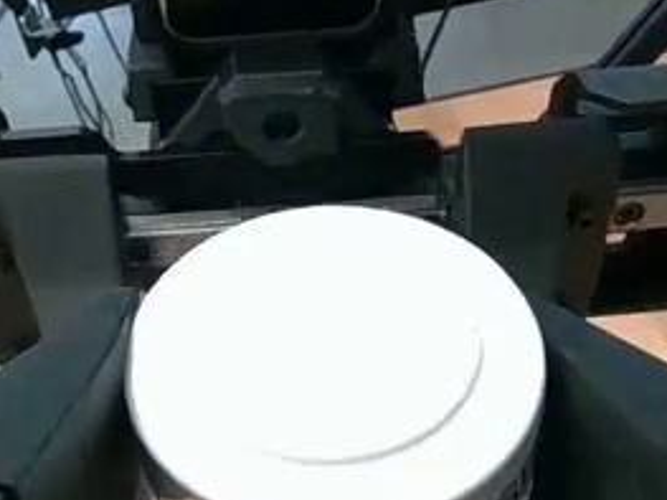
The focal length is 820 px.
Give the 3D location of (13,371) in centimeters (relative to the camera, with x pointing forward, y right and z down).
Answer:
(7.7, -3.1, 1.2)

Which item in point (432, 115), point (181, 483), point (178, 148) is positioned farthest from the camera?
point (432, 115)

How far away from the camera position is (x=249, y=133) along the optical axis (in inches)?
6.27

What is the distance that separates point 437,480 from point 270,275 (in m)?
0.030

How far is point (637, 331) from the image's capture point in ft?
1.549

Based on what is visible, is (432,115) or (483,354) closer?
(483,354)

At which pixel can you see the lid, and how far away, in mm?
(333,361), 85 mm

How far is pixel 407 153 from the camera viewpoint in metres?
0.165

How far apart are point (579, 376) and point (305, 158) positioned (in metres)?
0.088

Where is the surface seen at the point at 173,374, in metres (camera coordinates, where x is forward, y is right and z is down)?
(0.085, -0.017, 0.013)

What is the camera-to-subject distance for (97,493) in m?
0.079

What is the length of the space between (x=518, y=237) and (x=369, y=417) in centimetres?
7.1

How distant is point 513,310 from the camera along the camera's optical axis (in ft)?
0.295

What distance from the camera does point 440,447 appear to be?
3.11 inches

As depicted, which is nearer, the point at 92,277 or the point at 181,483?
the point at 181,483

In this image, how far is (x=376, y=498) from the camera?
0.249 feet

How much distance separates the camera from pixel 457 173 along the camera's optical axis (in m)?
0.146

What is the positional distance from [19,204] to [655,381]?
4.00 inches
